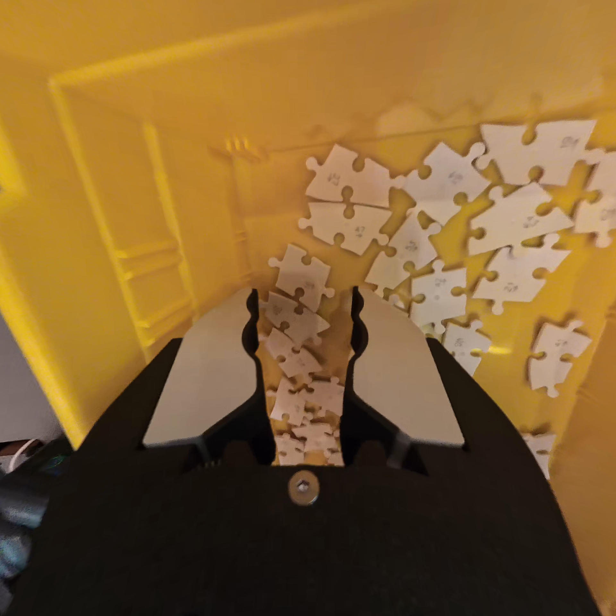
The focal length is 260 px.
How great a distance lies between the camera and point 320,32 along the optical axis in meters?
0.053

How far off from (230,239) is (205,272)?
0.026 m

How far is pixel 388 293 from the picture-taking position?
141 mm

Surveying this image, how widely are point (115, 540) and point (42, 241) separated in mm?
64

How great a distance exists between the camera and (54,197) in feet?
0.204

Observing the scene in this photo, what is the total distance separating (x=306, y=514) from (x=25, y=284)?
7.6cm

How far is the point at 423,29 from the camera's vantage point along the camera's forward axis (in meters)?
0.054

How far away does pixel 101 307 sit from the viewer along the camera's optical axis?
7.4cm

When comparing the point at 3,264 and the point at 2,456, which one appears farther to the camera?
the point at 2,456

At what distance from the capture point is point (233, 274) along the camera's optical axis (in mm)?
136

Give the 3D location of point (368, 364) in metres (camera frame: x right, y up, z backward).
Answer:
(0.019, -0.018, -0.081)

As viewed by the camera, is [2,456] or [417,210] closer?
[417,210]

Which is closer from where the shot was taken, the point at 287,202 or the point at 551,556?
the point at 551,556

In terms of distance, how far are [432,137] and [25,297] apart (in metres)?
0.147

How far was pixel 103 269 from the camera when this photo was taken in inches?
2.93

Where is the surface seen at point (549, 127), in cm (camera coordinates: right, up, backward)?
(9.6, 7.2, -10.3)

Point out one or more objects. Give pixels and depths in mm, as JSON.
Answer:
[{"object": "yellow bin", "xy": [133, 200], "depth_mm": 82}]

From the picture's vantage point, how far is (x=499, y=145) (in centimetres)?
10.8
